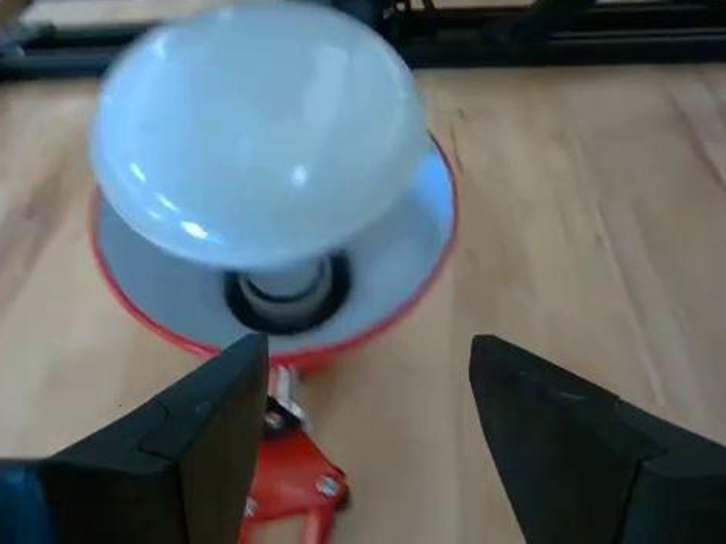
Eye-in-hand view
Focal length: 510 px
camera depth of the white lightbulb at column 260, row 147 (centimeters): 13
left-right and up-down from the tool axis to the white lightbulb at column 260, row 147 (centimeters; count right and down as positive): (-3, -4)
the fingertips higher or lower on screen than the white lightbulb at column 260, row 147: lower
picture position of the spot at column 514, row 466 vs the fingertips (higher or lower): lower
